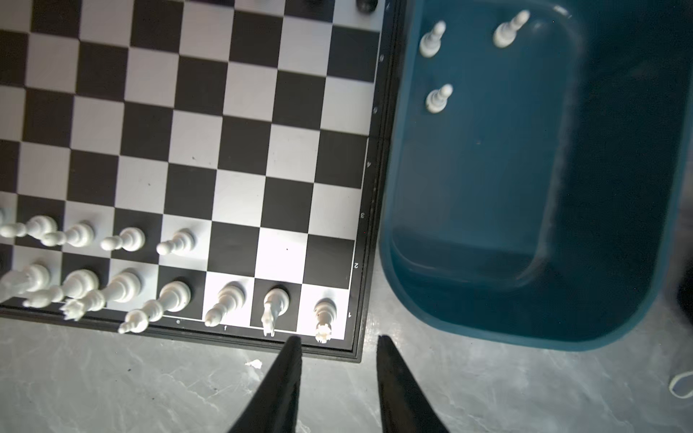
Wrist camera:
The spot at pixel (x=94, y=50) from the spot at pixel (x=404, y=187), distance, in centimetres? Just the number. 24.7
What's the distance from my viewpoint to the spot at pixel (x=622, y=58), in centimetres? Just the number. 17.0
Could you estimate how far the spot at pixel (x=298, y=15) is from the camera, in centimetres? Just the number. 17.6
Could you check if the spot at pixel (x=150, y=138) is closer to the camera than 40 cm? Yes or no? yes
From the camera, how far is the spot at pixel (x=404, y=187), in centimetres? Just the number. 19.7
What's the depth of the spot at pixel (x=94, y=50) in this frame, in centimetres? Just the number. 17.4
